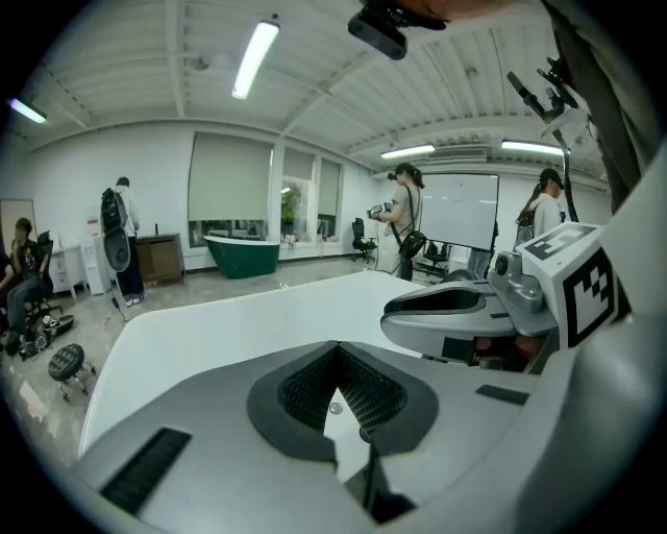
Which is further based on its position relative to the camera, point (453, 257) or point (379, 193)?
point (379, 193)

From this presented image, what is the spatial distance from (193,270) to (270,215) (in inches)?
71.94

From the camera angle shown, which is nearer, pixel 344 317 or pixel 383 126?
pixel 344 317

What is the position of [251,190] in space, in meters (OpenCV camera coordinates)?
(-1.666, -1.494, 2.723)

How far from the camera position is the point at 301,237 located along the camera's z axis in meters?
3.744

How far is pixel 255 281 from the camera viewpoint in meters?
2.338

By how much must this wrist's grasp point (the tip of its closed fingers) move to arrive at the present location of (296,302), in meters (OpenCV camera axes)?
(-0.204, 0.132, 0.648)

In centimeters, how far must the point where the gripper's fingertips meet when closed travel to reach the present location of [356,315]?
88.4

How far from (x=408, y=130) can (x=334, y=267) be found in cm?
320.2

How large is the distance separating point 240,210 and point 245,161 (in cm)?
97.0

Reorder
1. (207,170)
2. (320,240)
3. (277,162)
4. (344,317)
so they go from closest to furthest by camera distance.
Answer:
1. (344,317)
2. (207,170)
3. (277,162)
4. (320,240)

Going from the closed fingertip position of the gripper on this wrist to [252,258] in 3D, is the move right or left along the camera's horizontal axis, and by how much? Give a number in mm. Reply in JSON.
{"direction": "left", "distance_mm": 1337}

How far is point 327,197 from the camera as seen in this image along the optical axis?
3.895 metres

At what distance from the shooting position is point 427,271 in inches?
132.12

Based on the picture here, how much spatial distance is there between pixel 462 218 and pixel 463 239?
253mm

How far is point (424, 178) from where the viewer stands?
177.7 centimetres

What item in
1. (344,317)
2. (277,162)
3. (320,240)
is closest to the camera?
(344,317)

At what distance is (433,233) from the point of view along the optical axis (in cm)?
185.4

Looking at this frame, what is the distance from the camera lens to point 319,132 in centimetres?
277.0

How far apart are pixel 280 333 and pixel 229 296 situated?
5.103ft

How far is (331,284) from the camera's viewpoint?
928 mm

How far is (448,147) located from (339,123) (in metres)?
2.279

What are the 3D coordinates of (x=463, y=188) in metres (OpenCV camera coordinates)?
(1.522, -0.930, 1.469)

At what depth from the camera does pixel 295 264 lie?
3.466m

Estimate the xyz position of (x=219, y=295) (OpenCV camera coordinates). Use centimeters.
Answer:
(-149.7, 38.5, 173.6)

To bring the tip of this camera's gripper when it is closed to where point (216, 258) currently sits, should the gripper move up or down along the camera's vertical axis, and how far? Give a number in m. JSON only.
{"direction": "up", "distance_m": 0.171}
